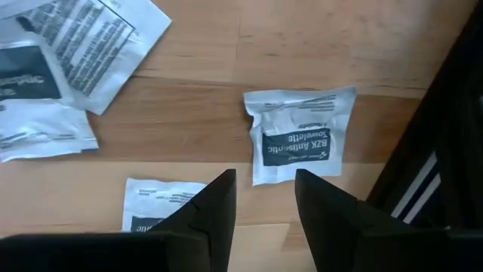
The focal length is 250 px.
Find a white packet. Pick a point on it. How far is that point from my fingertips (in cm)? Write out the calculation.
Where the fingertips would meet: pixel (269, 178), depth ≈ 10.9 cm
White packet: pixel (300, 117), depth ≈ 11.7 cm
Forward = object depth − fingertip depth = 11.7 − 10.9 = 0.8 cm
Right of the fingertips ≈ 1.6 cm
Down from the fingertips ≈ -2.8 cm
Distance = √(forward² + right² + down²) = √(0.8² + 1.6² + (-2.8)²) = 3.3 cm
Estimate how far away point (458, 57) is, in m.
0.110
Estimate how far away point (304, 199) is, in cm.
9.2
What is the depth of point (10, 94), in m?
0.086
